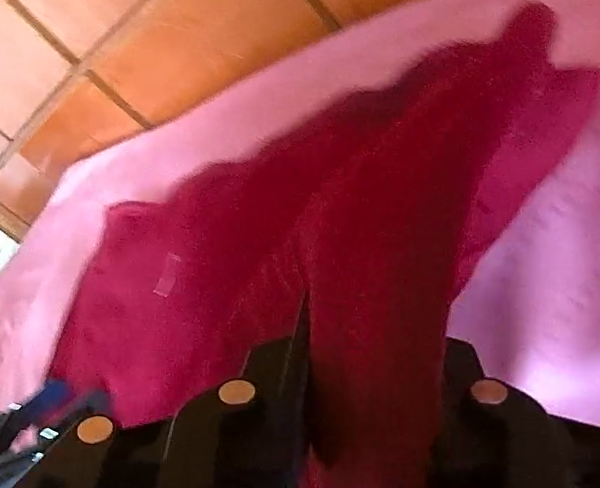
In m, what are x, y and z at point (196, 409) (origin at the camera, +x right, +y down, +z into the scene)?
(-0.019, 0.030, 0.080)

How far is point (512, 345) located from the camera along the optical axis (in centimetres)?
17.0

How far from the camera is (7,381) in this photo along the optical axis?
1.742 feet

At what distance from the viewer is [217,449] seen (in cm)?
7.1

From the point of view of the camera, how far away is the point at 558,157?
0.185 meters

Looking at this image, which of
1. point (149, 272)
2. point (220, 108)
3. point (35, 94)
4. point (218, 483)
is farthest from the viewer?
point (35, 94)

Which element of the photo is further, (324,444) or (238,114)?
(238,114)

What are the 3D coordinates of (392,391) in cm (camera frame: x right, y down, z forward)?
(1.7, 2.8, 8.5)

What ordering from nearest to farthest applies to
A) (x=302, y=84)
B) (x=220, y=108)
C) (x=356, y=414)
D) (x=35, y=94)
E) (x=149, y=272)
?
(x=356, y=414)
(x=149, y=272)
(x=302, y=84)
(x=220, y=108)
(x=35, y=94)

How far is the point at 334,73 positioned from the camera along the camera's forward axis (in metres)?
0.412

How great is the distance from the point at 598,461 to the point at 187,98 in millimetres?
702

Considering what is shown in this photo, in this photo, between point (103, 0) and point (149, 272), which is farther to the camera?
point (103, 0)

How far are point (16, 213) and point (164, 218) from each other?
1.144 metres

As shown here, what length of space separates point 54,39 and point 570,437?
2.602ft

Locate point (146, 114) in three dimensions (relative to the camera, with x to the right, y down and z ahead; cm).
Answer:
(-26.0, -20.8, 73.1)

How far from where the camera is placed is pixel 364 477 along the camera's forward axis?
3.28 inches

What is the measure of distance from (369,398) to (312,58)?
17.70 inches

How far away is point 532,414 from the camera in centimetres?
6.9

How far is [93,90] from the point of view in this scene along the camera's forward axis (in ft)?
2.326

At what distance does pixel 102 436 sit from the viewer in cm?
7.4

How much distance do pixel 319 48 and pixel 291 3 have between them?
78 mm

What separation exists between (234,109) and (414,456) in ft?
1.635

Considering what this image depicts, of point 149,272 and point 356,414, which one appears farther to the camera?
point 149,272
